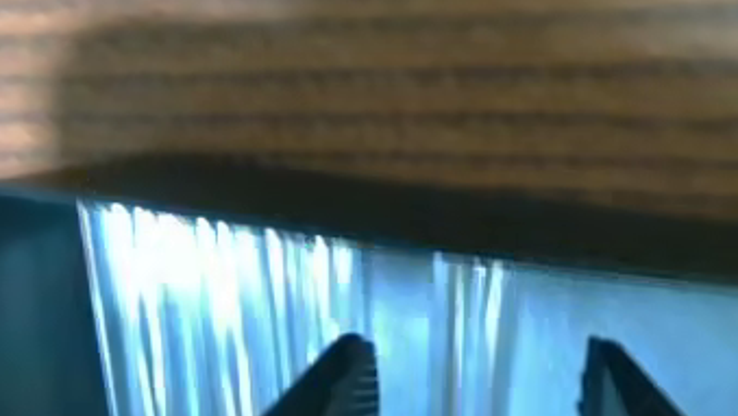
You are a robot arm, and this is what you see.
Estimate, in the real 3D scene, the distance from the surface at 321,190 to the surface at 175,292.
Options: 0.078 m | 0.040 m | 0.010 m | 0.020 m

0.040 m

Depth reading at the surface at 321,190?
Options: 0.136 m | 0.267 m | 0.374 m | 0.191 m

0.136 m

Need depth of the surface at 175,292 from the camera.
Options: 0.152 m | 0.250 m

0.152 m

